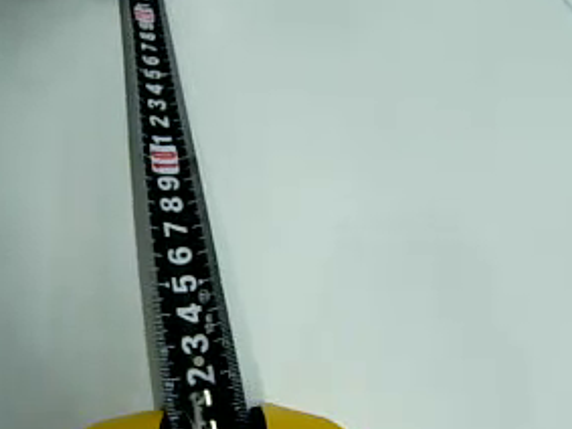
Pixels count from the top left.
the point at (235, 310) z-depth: 14.3 centimetres
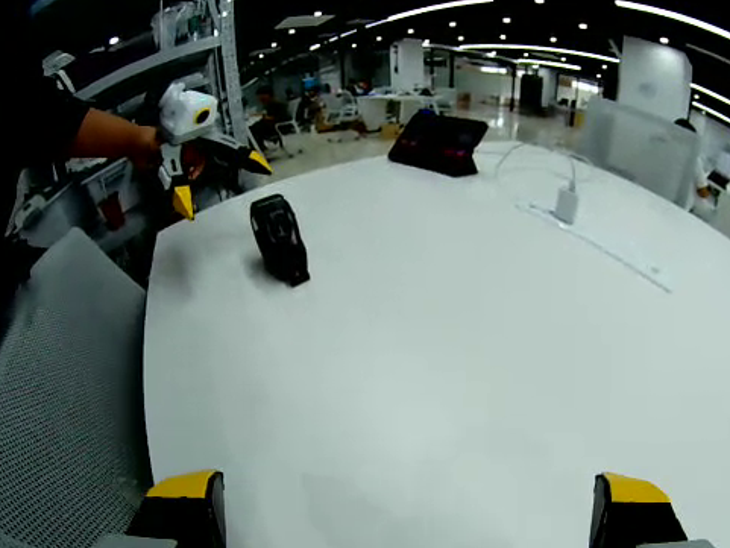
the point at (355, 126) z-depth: 442.0 centimetres
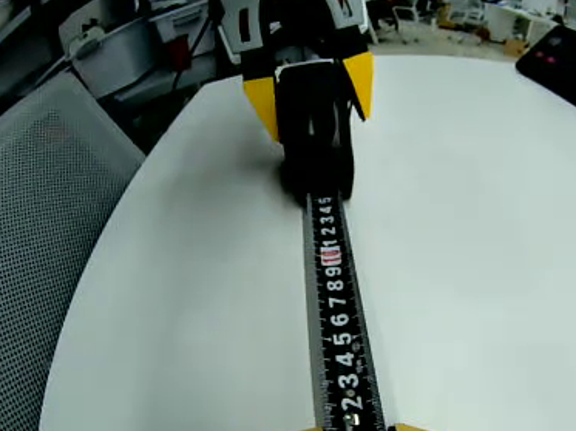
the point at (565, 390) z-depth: 9.3 centimetres
